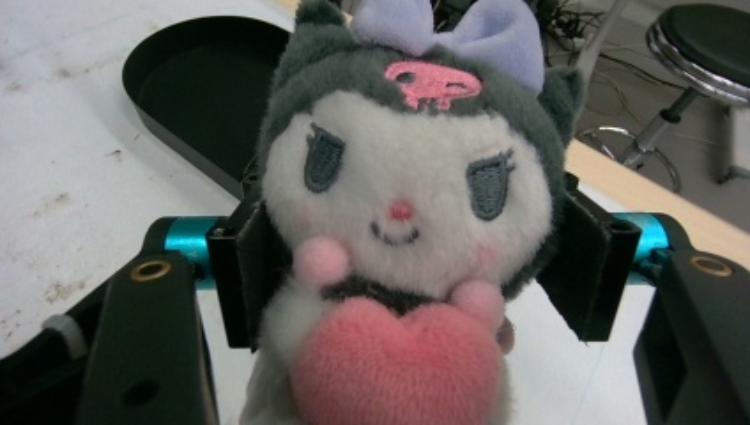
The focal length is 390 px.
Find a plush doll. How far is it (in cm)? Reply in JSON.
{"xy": [418, 124], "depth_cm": 7.1}
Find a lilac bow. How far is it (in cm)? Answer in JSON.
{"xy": [492, 38], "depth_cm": 8.0}
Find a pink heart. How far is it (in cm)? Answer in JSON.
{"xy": [390, 369], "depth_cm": 5.7}
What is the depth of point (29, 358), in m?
0.06
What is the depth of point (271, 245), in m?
0.08
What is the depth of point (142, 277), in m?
0.07
